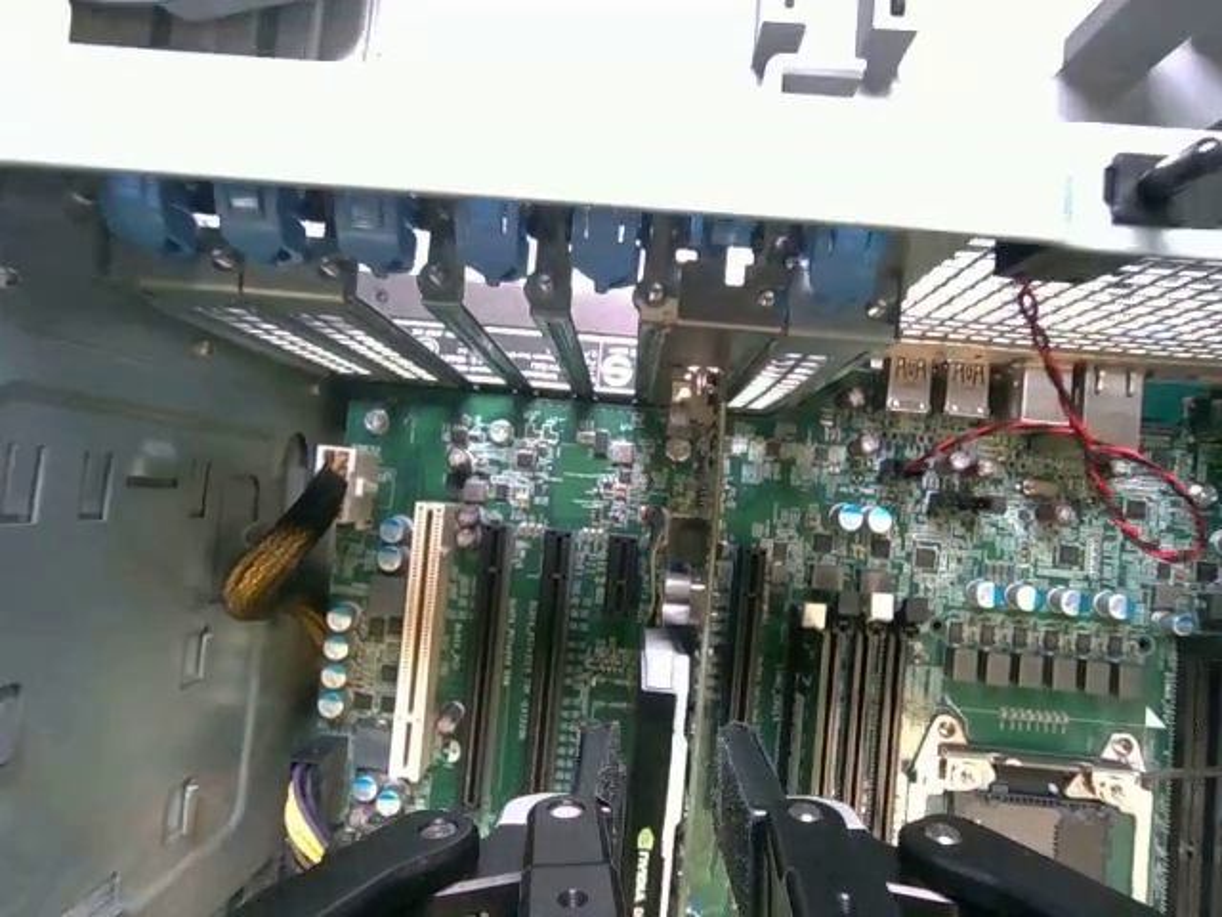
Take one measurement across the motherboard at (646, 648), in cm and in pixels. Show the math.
Real span ≈ 27.6 cm
Opposite edges: (323, 658), (1198, 632)
Apparent span = sqrt((1198 - 323)^2 + (658 - 632)^2) = 875 px
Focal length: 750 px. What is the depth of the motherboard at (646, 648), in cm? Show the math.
Distance from the camera = focal length * real span / apparent span = 750 * 27.6 / 875 = 23.7 cm
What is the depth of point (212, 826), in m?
0.202
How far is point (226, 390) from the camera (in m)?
0.191
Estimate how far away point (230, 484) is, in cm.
19.8
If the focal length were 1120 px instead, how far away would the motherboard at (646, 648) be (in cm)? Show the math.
Distance from the camera = focal length * real span / apparent span = 1120 * 27.6 / 875 = 35.3 cm
